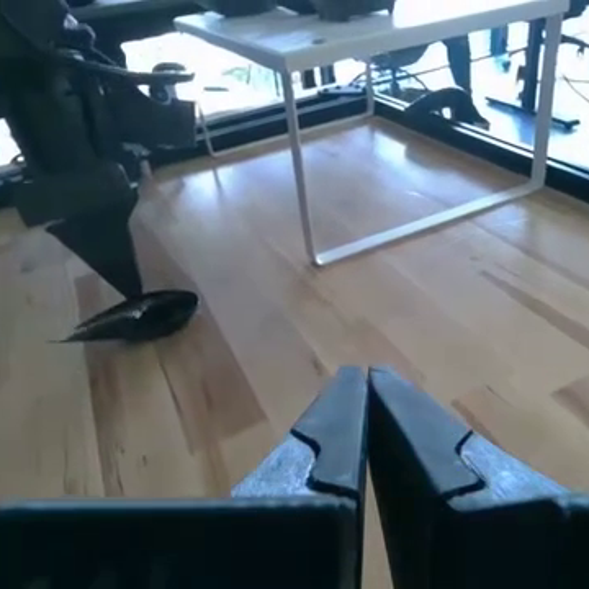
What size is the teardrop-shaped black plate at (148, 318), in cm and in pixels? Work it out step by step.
True size ≈ 9.0 cm
Opposite edges: (70, 336), (197, 304)
Size in the image = √((197 - 70)² + (336 - 304)²) = 131 px
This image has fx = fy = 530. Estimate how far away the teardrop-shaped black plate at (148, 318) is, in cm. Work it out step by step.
Distance from the camera = focal length · true size / size in the image = 530 · 9.0 / 131 = 36.4 cm
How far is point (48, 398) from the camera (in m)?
0.321
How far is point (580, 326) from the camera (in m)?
0.319
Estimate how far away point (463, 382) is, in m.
0.292
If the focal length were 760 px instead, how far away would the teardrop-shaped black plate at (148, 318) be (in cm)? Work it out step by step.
Distance from the camera = focal length · true size / size in the image = 760 · 9.0 / 131 = 52.2 cm
